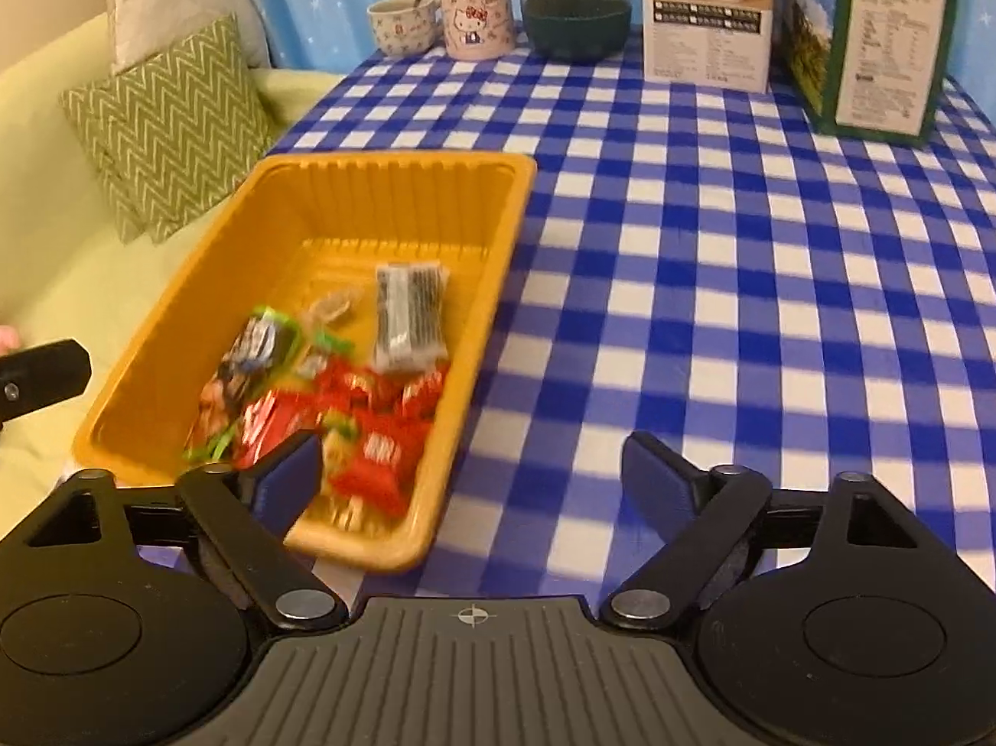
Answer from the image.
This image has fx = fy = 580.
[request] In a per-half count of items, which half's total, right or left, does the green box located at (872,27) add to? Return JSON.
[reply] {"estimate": "right"}
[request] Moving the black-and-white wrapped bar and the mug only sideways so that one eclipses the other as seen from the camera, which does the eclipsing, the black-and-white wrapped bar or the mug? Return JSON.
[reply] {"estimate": "the black-and-white wrapped bar"}
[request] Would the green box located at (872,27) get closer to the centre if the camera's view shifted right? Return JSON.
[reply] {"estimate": "yes"}
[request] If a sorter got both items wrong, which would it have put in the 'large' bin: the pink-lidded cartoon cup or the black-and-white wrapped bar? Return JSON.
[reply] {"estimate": "the black-and-white wrapped bar"}
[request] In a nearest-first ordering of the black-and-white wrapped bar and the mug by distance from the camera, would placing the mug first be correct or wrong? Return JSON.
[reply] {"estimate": "wrong"}
